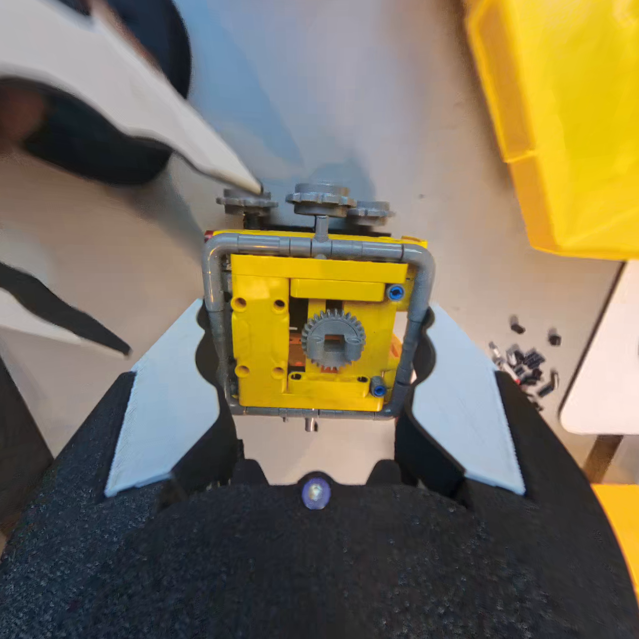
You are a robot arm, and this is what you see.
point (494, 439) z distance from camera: 7 centimetres
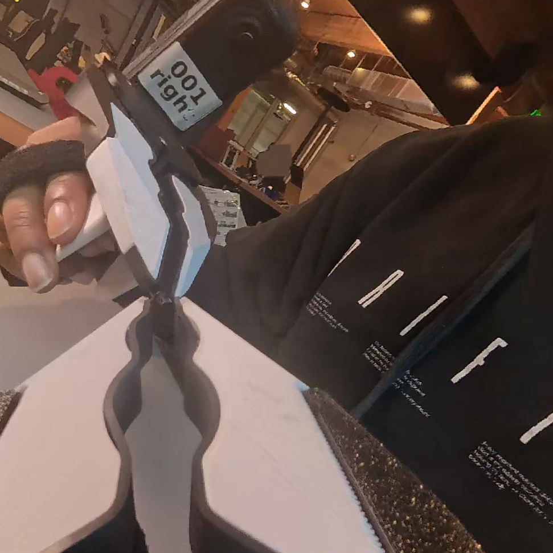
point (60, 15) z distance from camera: 494 centimetres
